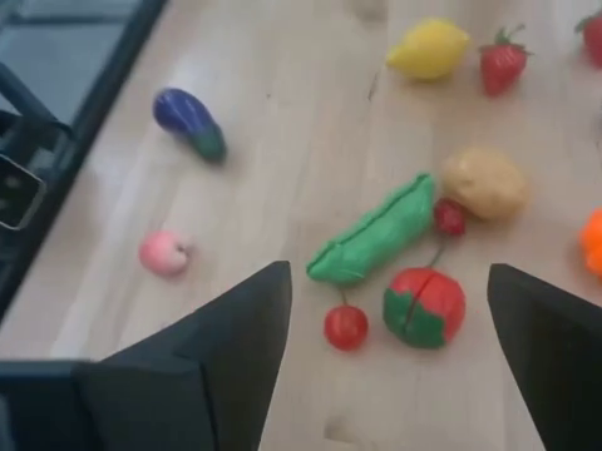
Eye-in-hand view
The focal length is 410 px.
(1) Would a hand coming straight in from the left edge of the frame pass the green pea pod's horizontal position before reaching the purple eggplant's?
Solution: no
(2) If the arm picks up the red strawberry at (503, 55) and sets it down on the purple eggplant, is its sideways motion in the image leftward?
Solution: yes
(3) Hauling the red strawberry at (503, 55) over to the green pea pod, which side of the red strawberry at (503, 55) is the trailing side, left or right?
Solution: right
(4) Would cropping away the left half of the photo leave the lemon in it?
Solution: yes
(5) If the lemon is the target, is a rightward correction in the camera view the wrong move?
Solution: no
